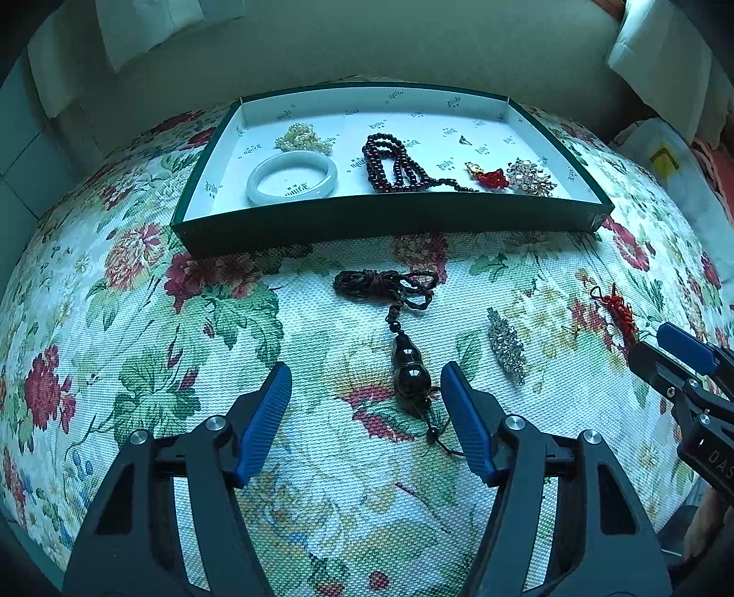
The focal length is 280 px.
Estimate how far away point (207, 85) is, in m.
0.344
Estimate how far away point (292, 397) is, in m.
0.124
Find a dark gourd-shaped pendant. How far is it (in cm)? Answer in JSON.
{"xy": [411, 380], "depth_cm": 11.6}
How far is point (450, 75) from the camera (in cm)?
41.4
